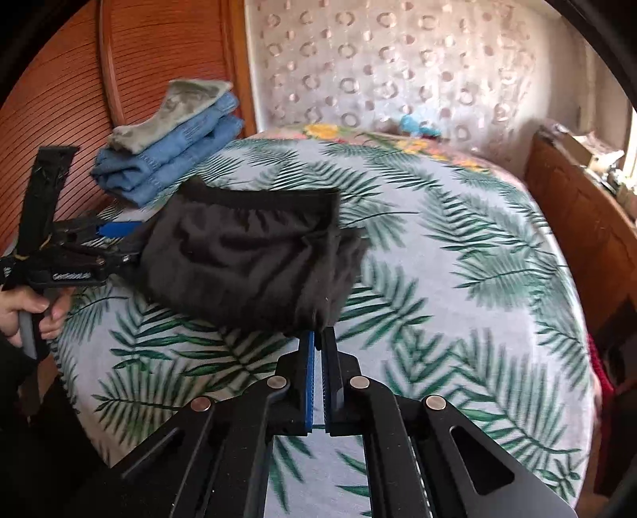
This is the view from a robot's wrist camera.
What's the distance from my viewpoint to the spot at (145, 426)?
5.1 inches
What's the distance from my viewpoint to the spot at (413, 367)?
6.7 inches
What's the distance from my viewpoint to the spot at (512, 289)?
8.3 inches
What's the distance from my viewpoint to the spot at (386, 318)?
7.9 inches
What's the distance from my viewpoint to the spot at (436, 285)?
8.8 inches
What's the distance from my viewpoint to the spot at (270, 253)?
8.1 inches
